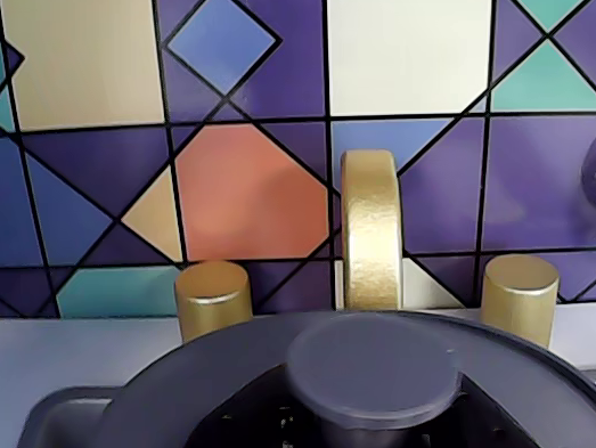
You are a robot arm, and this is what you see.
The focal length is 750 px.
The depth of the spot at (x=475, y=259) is 11.2 in.
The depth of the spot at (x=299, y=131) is 10.3 in.
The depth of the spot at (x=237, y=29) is 9.7 in.
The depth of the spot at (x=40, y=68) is 10.2 in.
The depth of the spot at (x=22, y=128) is 10.6 in.
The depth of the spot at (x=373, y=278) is 7.8 in.
